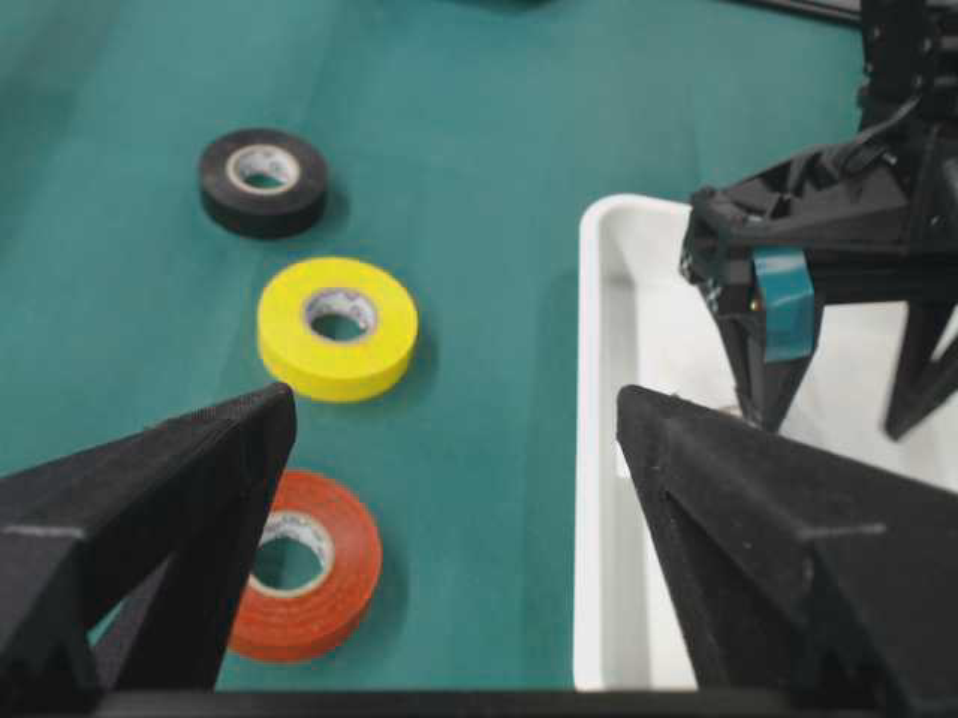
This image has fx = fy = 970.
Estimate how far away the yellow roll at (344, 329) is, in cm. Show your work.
Real span ≈ 7.3 cm
Edges: (258, 329), (416, 329)
Apparent span = 416 − 258 = 158 px
Depth = focal length × real span / apparent span = 970 × 7.3 / 158 = 44.8 cm
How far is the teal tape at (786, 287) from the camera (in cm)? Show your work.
Real span ≈ 3.8 cm
Edges: (780, 247), (793, 358)
Apparent span = √((793 − 780)² + (358 − 247)²) = 112 px
Depth = focal length × real span / apparent span = 970 × 3.8 / 112 = 32.9 cm
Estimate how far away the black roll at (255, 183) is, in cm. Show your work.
Real span ≈ 6.3 cm
Edges: (201, 183), (325, 183)
Apparent span = 325 − 201 = 124 px
Depth = focal length × real span / apparent span = 970 × 6.3 / 124 = 49.3 cm
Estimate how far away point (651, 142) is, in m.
0.61
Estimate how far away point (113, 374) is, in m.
0.43
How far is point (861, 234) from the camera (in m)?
0.32
